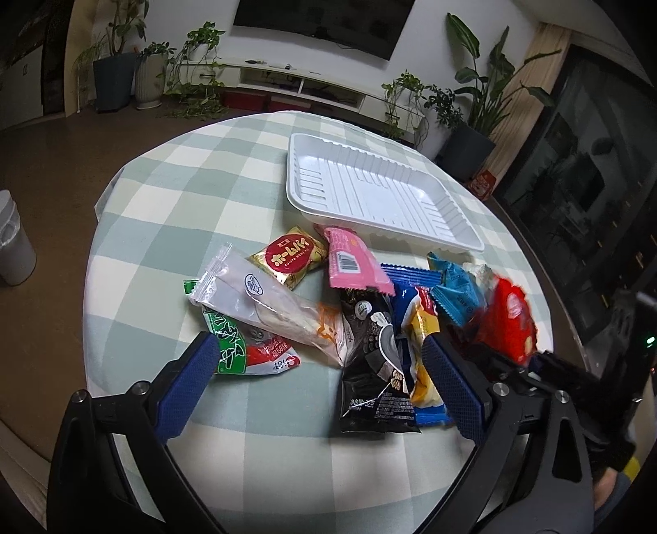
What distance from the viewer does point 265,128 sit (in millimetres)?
439

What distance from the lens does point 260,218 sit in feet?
0.875

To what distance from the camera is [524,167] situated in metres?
2.117

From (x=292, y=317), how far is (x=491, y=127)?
2727mm

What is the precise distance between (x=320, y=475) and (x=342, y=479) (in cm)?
1.6

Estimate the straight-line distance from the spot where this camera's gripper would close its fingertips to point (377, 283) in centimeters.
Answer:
5.8

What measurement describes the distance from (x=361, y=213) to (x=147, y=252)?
0.848 ft

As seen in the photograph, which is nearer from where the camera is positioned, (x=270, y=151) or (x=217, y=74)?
(x=270, y=151)

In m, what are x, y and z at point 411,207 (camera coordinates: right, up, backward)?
(0.147, 0.092, -0.386)

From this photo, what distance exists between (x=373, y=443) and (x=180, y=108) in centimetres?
237.7

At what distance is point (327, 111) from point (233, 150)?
6.311 feet

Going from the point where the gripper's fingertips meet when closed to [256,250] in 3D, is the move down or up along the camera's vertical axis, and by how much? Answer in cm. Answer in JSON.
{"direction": "up", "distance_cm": 4.7}

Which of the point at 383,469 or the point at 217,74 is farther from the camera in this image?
the point at 217,74

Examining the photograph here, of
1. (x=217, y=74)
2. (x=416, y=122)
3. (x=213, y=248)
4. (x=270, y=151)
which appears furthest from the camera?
(x=416, y=122)

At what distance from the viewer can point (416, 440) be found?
0.499 ft

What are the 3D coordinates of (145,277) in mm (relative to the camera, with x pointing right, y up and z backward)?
(-150, -12, -178)

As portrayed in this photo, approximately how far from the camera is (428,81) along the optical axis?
5.605ft

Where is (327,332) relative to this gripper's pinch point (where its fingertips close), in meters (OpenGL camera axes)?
(0.005, -0.017, -0.054)

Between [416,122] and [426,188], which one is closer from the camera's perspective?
[426,188]

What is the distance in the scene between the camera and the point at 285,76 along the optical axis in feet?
5.270

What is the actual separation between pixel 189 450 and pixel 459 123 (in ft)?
8.807

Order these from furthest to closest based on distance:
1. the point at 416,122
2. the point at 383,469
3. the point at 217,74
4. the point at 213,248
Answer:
the point at 416,122, the point at 217,74, the point at 213,248, the point at 383,469

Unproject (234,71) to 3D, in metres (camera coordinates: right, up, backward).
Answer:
(-0.689, 1.524, -1.490)

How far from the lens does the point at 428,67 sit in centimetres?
161.4

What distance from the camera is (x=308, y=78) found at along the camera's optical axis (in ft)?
5.198

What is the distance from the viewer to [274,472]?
0.388 ft

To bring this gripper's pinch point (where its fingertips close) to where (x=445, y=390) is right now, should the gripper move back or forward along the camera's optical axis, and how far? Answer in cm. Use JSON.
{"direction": "back", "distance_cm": 5.0}
